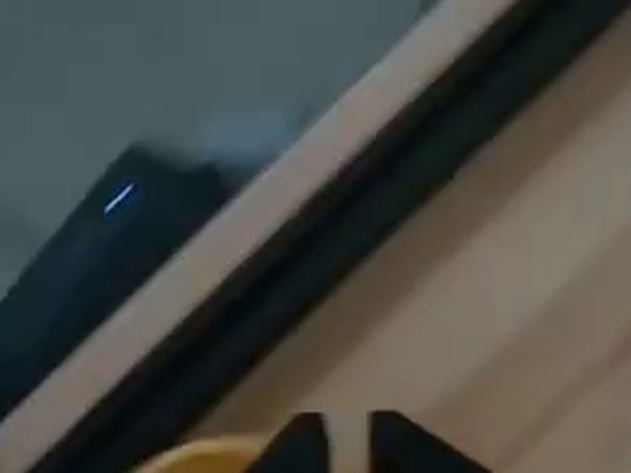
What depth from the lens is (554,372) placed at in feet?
0.68

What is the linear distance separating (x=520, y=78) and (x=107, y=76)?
109.0 centimetres

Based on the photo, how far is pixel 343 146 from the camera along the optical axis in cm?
21.8

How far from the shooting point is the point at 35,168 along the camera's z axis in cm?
119.5

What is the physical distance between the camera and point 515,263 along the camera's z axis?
0.22 m

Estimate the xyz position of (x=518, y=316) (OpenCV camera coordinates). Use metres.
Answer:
(0.054, 0.022, 0.214)

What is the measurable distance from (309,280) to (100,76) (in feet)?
3.59

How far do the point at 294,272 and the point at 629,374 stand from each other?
91 mm

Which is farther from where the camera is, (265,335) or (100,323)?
(100,323)

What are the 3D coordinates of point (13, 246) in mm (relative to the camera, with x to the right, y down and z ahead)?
(-456, 15, 1162)

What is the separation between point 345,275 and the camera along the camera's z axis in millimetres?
221

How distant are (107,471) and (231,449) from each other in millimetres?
68

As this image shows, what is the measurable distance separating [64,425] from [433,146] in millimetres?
126

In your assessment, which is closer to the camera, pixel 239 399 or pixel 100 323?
pixel 239 399

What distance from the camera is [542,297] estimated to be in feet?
0.70

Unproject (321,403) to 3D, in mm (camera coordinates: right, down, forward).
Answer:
(1, 46, 214)

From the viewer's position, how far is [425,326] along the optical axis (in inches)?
8.53

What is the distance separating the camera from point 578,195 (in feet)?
0.73

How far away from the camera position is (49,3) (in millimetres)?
1277

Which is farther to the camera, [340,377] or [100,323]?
[100,323]

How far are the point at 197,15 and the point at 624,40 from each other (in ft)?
3.50
